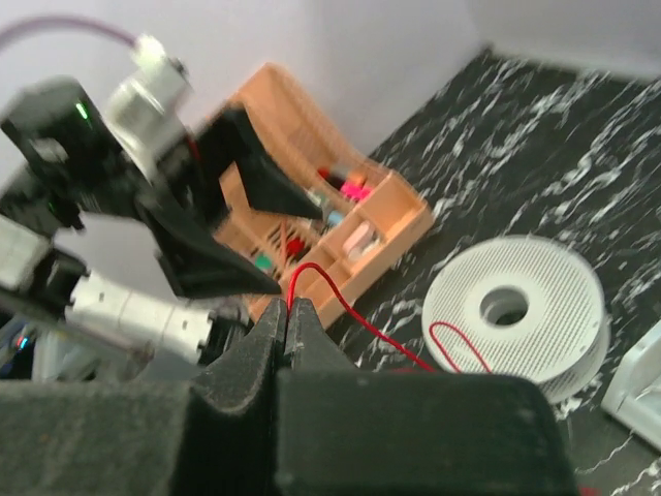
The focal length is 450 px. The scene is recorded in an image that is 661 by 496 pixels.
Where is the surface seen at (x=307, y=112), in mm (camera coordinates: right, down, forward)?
(-45, -259, 858)

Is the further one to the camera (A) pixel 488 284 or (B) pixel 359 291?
(B) pixel 359 291

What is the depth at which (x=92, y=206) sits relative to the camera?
14.80 inches

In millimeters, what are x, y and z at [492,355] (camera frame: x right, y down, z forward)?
(179, 120, 501)

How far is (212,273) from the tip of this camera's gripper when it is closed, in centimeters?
20.3

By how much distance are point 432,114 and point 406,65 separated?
11.9 cm

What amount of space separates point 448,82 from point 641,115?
0.40 m

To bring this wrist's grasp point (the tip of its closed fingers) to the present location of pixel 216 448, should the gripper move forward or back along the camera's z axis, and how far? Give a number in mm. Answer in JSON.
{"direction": "back", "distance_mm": 104}

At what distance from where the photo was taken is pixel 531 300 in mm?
516

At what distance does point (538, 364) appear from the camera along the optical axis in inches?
18.56

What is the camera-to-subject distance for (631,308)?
0.52 metres

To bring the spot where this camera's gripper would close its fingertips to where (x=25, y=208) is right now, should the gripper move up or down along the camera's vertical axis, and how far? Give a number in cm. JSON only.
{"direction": "up", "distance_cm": 5.4}

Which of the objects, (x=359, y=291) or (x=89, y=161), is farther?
(x=359, y=291)

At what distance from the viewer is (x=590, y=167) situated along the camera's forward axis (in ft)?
2.17

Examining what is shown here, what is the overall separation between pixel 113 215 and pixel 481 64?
0.84 metres

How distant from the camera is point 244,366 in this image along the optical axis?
0.09 meters

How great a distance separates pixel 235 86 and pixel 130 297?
425 millimetres

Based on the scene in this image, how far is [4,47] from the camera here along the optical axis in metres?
0.65

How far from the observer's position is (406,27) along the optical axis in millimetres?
903

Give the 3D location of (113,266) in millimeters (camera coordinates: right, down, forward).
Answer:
(-427, 36, 860)

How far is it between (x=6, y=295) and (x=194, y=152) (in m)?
0.38

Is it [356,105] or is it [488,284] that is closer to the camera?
[488,284]

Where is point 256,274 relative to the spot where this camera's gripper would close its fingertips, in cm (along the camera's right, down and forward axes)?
(-4.2, 0.0, 18.3)

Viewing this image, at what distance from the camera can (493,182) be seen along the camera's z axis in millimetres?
739

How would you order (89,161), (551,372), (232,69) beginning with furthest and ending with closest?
(232,69), (551,372), (89,161)

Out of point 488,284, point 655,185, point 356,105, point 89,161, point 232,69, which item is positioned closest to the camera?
point 89,161

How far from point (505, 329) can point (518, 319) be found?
0.06 meters
